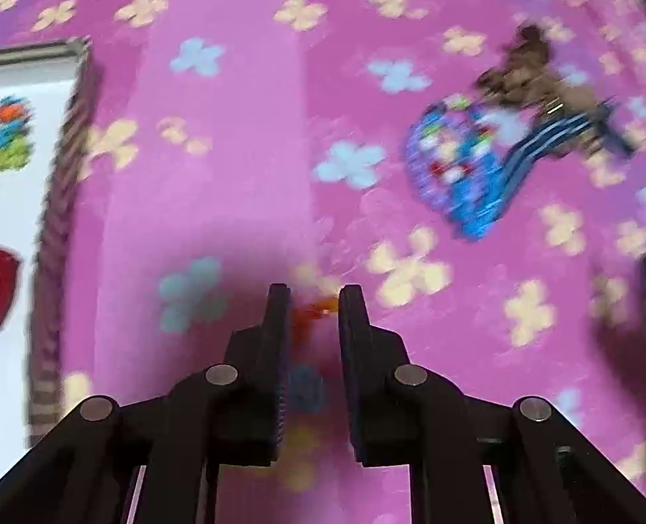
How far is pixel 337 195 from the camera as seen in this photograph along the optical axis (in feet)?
0.77

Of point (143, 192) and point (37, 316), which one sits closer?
point (37, 316)

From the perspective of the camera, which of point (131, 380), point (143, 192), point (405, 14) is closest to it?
point (131, 380)

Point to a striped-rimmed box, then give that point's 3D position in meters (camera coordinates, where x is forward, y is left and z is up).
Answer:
[56, 192], at (0.173, 0.135, 0.030)

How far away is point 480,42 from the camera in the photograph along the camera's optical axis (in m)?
0.32

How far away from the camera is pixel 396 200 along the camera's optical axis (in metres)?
0.24

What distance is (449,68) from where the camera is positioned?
0.969 ft

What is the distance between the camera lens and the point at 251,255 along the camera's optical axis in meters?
0.21

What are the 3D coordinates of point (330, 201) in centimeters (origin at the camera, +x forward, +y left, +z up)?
(23.4, -0.5, 3.5)

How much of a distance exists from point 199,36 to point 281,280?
0.631 feet

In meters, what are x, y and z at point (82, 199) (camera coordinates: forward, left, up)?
(0.203, 0.137, 0.032)

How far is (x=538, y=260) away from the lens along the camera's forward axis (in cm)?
24.9

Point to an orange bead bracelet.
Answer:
[309, 314]

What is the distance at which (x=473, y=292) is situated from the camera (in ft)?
0.76

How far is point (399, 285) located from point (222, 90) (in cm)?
16.6

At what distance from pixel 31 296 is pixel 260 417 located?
0.14m

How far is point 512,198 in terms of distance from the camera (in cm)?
26.2

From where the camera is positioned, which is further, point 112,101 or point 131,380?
point 112,101

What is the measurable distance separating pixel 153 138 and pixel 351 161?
0.12 metres
